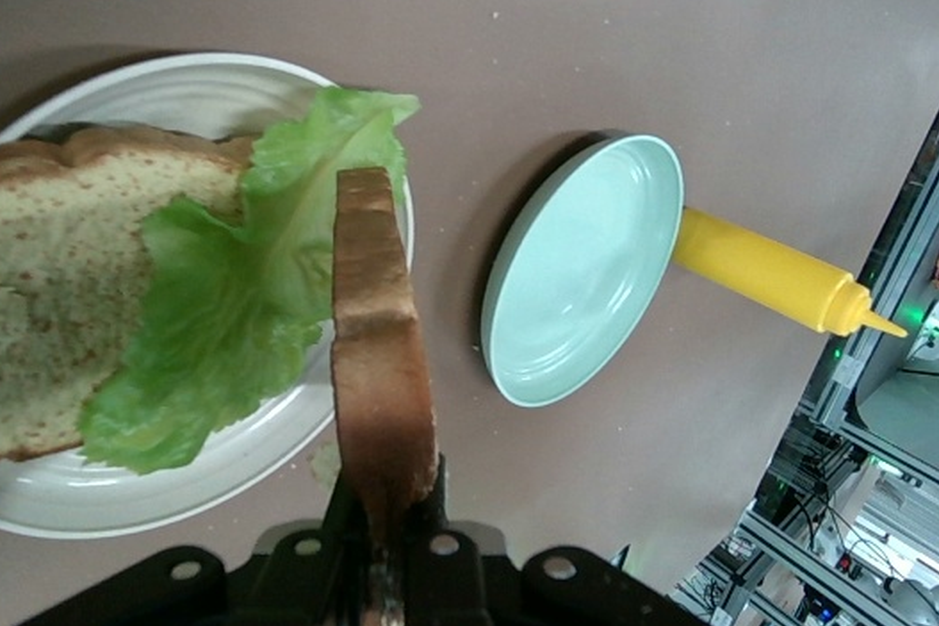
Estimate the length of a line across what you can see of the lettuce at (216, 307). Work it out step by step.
True size ≈ 15.5 cm
Opposite edges: (130, 468), (335, 87)
Size in the image = √((335 - 130)² + (468 - 87)²) = 433 px
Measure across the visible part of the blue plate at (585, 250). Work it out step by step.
True size ≈ 19.8 cm
Opposite edges: (512, 401), (644, 136)
Size in the image = √((644 - 512)² + (401 - 136)²) = 296 px
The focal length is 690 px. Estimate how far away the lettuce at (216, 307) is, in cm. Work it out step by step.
Distance from the camera = focal length × true size / size in the image = 690 × 15.5 / 433 = 24.7 cm
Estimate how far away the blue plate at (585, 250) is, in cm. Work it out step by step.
Distance from the camera = focal length × true size / size in the image = 690 × 19.8 / 296 = 46.2 cm
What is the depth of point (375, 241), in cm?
16.4
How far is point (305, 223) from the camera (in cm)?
24.5
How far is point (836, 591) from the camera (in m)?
1.383
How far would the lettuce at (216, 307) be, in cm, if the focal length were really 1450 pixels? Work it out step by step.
Distance from the camera = focal length × true size / size in the image = 1450 × 15.5 / 433 = 51.9 cm
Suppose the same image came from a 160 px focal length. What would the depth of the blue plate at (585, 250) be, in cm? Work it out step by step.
Distance from the camera = focal length × true size / size in the image = 160 × 19.8 / 296 = 10.7 cm
